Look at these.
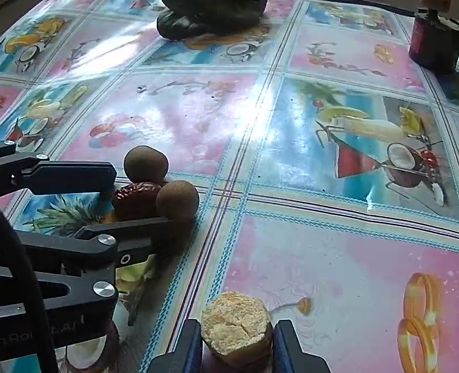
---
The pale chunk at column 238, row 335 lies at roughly 105 millimeters from the camera.
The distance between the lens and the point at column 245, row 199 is 171 millimeters.
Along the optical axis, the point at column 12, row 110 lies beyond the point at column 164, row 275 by 162 millimeters.
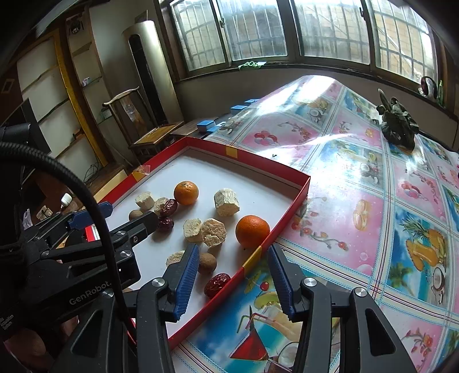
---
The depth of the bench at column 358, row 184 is 213 millimeters.
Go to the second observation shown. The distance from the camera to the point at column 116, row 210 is 263 millimeters.
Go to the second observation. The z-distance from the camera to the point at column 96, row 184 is 1392 millimeters.
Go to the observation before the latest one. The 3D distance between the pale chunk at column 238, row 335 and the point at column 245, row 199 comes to 81 millimeters.
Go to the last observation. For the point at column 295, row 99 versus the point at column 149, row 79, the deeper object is the point at column 149, row 79.
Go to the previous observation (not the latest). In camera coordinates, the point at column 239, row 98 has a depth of 237 millimeters.
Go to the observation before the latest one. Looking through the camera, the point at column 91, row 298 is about 82 millimeters away.
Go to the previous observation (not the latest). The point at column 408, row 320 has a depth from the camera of 115 millimeters.
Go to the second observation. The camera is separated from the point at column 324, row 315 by 52 millimeters.
